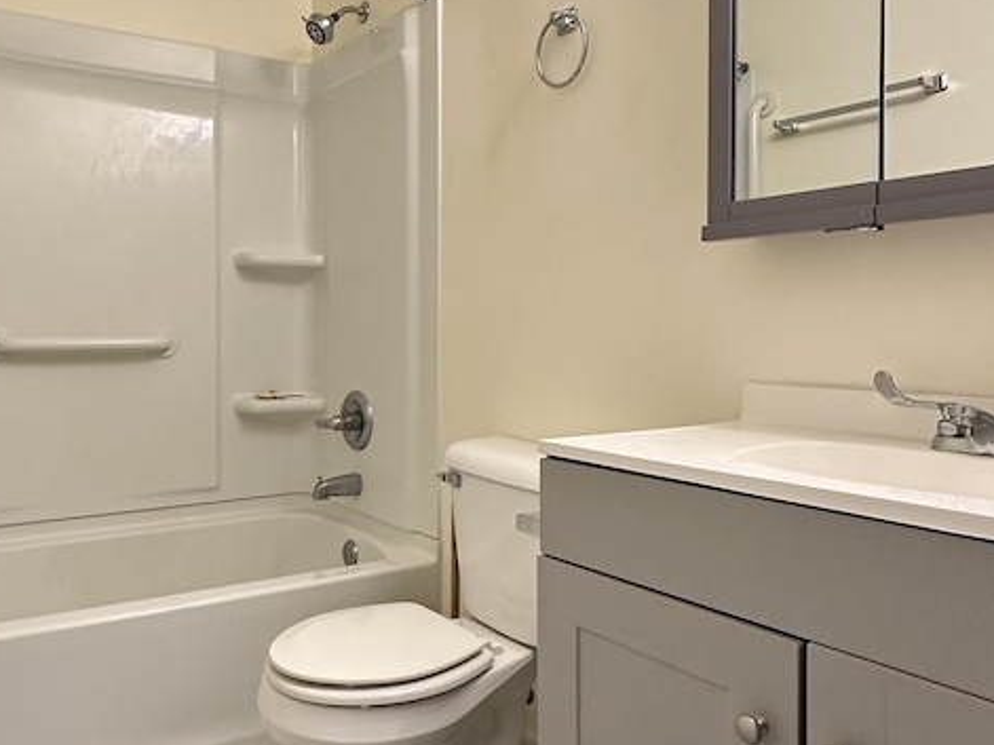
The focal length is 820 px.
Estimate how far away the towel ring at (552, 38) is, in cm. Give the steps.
Edge pixels: (569, 5), (555, 91)
Physical span: about 18.4 cm
Apparent span = sqrt((569 - 555)^2 + (91 - 5)^2) = 87 px
Distance from the camera = focal length * physical span / apparent span = 820 * 18.4 / 87 = 173.4 cm
